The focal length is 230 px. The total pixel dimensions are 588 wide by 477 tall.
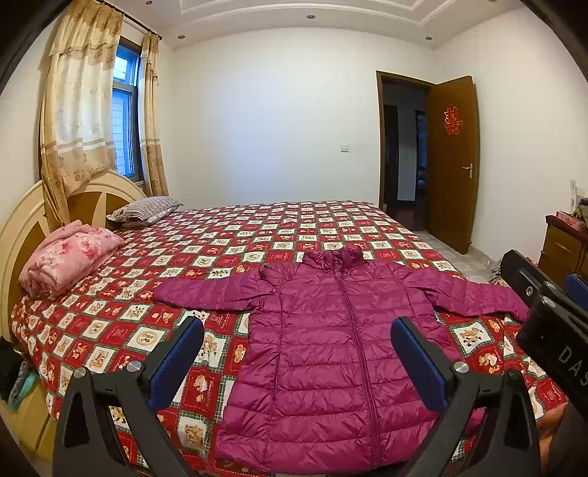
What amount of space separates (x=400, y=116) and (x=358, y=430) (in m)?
4.524

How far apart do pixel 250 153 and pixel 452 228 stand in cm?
240.8

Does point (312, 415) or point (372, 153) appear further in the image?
point (372, 153)

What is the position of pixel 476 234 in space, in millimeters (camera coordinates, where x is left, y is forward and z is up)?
(-1894, 1827, 197)

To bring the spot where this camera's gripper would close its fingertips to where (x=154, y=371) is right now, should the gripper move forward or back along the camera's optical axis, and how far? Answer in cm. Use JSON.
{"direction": "back", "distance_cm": 6.9}

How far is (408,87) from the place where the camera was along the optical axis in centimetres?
203.7

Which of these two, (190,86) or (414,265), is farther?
(190,86)

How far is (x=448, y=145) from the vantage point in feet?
6.276

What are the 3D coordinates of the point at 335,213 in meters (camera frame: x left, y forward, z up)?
(-0.226, 1.280, 0.226)

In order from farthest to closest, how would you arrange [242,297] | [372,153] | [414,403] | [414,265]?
[372,153], [414,265], [242,297], [414,403]

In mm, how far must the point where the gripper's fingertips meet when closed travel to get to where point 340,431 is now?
245

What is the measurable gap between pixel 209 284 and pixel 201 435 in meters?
0.437

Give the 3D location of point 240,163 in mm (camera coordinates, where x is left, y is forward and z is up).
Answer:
(590, 2238, 954)

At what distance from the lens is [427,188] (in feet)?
8.329

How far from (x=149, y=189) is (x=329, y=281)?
1.962 m

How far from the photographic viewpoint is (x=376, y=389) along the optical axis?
29.4cm

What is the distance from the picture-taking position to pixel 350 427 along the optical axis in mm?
241

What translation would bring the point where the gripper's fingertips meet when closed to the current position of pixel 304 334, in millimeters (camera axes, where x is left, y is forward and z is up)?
(-15, 287, -121)

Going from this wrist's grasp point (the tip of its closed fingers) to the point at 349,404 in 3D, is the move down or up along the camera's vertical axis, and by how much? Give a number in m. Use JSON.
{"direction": "down", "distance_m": 0.188}

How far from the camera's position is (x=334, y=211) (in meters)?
1.327

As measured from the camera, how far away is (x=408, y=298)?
0.486 m

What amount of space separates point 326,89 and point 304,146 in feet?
2.383

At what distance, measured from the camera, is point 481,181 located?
164.5cm

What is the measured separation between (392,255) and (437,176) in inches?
89.60

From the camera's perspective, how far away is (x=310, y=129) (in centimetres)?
215.0

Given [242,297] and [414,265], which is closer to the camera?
[242,297]

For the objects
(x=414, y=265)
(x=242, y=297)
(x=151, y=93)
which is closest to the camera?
(x=242, y=297)
